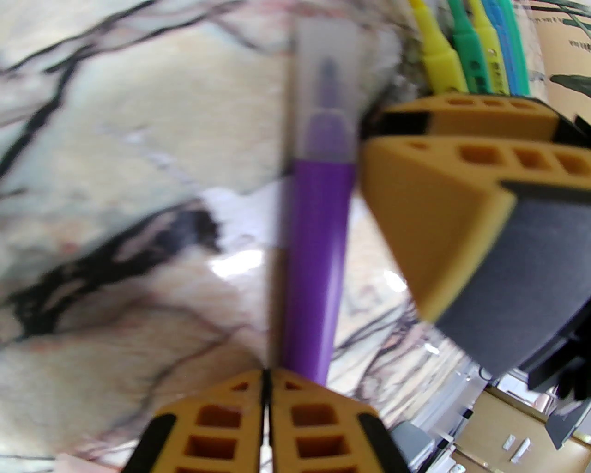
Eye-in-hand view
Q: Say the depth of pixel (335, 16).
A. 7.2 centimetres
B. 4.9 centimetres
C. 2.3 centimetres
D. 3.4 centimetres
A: A. 7.2 centimetres
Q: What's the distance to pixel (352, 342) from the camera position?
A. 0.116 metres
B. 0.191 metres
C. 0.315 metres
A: A. 0.116 metres
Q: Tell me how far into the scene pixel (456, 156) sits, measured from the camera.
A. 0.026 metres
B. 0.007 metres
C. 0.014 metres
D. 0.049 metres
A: D. 0.049 metres
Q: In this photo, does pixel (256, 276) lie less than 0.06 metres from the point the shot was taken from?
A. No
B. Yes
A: A. No
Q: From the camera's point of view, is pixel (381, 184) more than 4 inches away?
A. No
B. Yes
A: A. No
